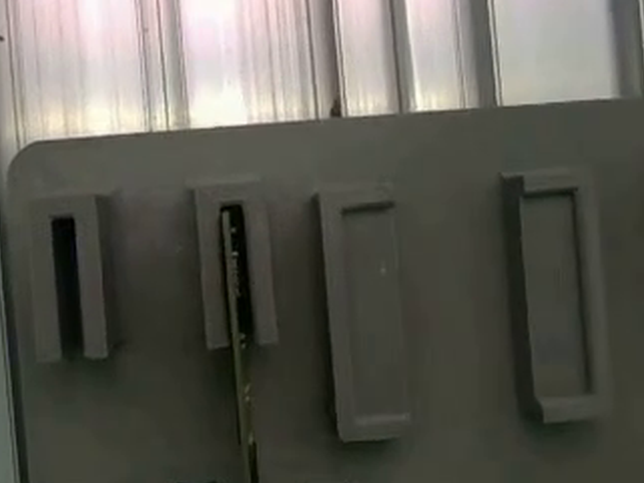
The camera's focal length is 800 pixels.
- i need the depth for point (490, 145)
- 7.9 inches.
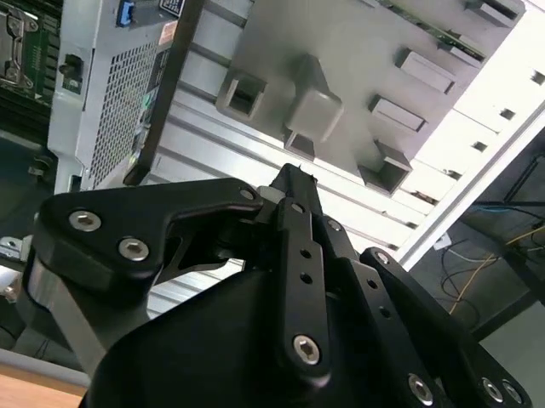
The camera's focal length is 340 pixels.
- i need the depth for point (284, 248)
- 3.7 inches.
